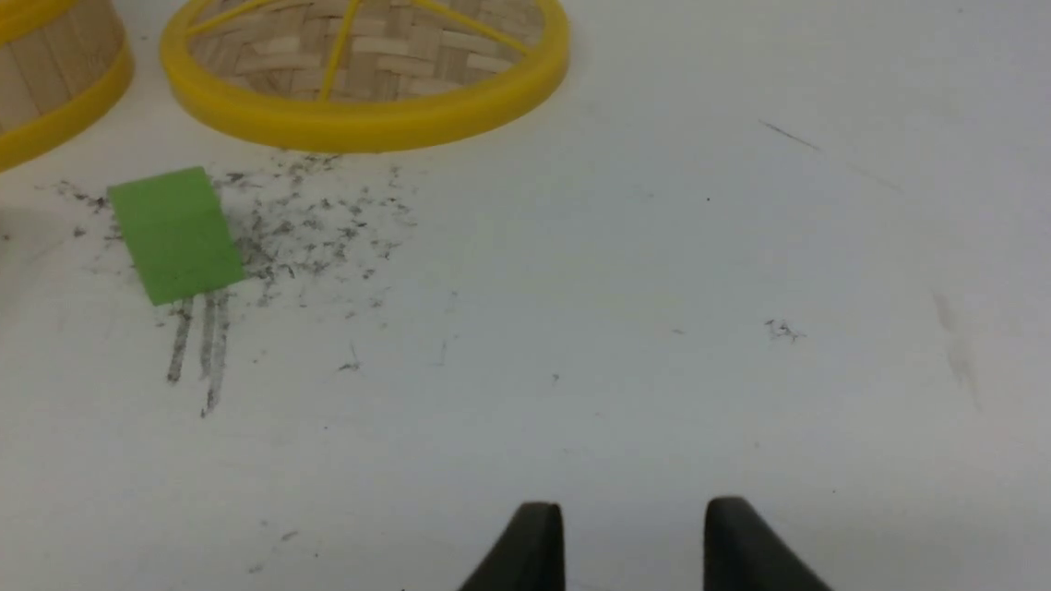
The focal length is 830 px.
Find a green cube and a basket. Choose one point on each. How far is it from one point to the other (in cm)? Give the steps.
Green cube: at (172, 223), depth ≈ 31.1 cm
Basket: at (61, 61), depth ≈ 40.0 cm
Offset across the image ≈ 13.4 cm
Depth offset = 40.0 − 31.1 = 8.9 cm
Distance = √(offset across the image² + depth offset²) = √(13.4² + 8.9²) = 16.1 cm
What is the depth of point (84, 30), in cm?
41.5
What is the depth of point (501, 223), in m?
0.376
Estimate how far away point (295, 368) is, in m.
0.304
